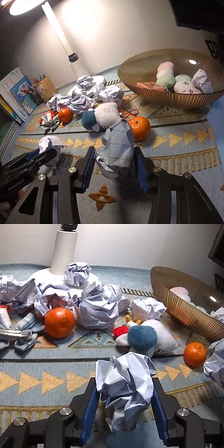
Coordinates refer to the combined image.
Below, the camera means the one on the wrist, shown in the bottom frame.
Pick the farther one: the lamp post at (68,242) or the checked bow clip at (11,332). the lamp post
